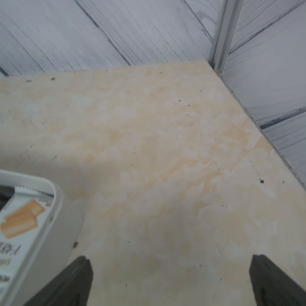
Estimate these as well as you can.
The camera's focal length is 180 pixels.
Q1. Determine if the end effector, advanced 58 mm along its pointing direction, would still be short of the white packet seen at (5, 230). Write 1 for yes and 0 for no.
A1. 0

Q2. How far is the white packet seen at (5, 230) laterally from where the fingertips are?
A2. Left 134 mm

